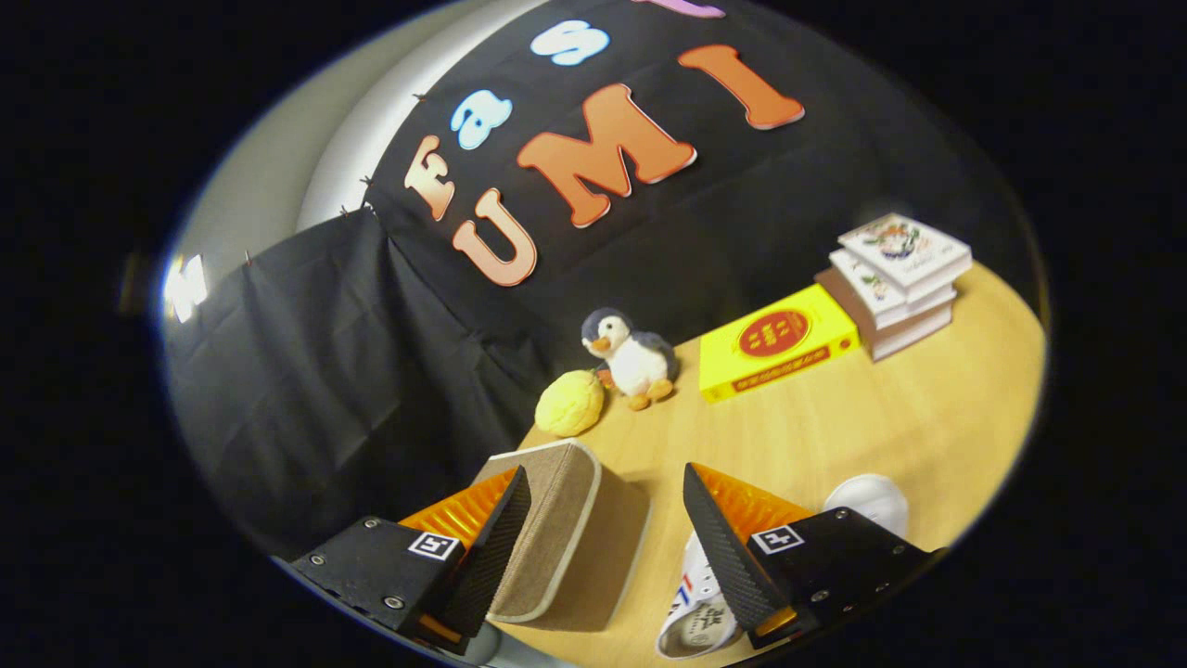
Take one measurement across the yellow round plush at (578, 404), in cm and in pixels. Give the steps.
Actual size ≈ 13.9 cm
Edges: (541, 397), (603, 409)
Apparent size = √((603 - 541)² + (409 - 397)²) = 63 px
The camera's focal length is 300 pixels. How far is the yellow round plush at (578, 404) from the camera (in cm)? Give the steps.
Depth = focal length · actual size / apparent size = 300 · 13.9 / 63 = 66.2 cm
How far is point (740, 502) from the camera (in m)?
0.10
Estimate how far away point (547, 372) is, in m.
1.15
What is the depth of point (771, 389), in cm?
41.1
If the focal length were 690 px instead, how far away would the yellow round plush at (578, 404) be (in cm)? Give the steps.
Depth = focal length · actual size / apparent size = 690 · 13.9 / 63 = 152.2 cm
